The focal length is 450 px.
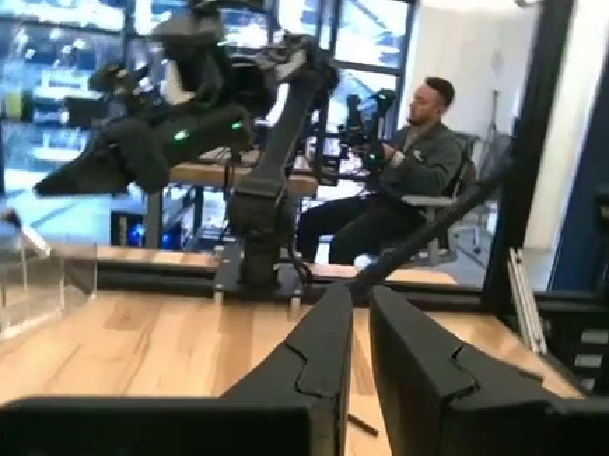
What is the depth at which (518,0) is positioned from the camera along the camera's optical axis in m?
3.704

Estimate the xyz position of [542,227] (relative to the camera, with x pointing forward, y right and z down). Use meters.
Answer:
(3.868, 2.077, -0.006)

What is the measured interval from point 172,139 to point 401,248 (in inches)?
14.24

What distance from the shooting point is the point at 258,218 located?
619 millimetres

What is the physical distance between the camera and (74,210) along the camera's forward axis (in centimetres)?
379.5

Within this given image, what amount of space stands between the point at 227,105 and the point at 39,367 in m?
0.315

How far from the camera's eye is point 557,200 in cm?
370.7

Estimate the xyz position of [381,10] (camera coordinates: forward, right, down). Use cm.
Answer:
(396.3, 68.0, -191.8)

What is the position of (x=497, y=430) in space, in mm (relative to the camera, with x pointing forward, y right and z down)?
(46, 20, 21)

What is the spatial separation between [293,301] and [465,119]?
12.270 feet

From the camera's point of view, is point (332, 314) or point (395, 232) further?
point (395, 232)

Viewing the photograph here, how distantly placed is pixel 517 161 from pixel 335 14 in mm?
3765

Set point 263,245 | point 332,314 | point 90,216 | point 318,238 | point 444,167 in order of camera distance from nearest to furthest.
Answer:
point 332,314
point 263,245
point 444,167
point 318,238
point 90,216

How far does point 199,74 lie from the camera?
427 millimetres

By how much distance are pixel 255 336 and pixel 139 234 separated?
2030 mm

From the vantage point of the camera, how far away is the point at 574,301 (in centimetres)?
71.7

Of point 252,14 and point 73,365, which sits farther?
point 252,14

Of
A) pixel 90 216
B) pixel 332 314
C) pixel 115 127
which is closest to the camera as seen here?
pixel 332 314

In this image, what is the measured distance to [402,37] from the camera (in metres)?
3.992

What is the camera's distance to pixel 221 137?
468 mm

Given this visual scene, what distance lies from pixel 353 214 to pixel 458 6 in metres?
2.597

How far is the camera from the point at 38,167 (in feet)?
12.958

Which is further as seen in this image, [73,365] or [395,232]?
[395,232]
